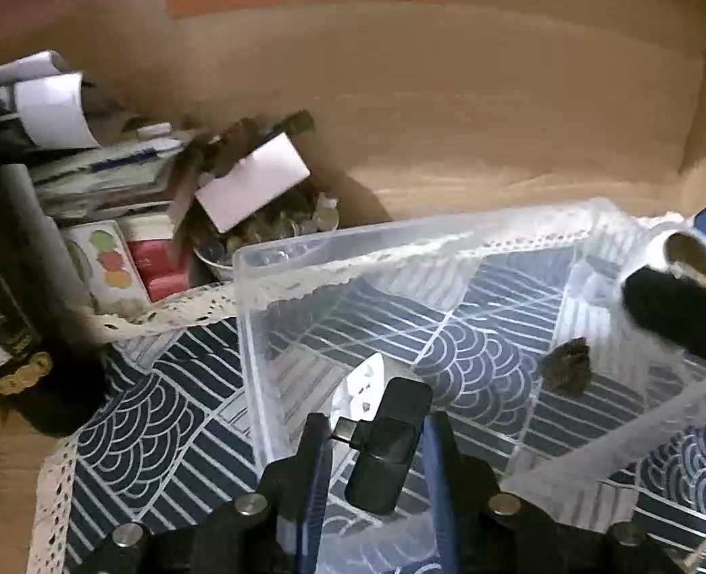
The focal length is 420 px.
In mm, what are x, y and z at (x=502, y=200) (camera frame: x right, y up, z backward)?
(143, 85, -377)

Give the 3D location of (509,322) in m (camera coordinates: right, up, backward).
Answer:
(0.106, -0.023, -0.267)

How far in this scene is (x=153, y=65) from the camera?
10.09 inches

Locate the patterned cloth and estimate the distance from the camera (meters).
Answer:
[142,431], 0.202 meters

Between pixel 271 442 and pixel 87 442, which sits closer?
pixel 271 442

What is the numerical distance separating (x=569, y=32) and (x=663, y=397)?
0.304m

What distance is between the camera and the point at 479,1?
260mm

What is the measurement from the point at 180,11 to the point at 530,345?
1.116 ft

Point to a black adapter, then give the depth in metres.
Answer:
(387,451), 0.116 metres

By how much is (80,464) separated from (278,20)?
318 millimetres

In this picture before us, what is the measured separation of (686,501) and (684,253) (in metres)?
0.159

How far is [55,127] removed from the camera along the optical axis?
16.8cm

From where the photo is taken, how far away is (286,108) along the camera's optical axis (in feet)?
0.981

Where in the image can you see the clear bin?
(311, 243)

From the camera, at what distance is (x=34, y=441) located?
7.90 inches

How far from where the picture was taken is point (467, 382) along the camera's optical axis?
0.751 ft

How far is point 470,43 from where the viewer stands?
28.2cm

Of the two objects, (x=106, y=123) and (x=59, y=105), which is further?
(x=106, y=123)

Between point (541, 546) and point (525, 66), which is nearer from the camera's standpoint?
point (541, 546)

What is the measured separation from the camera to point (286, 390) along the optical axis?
0.229 metres
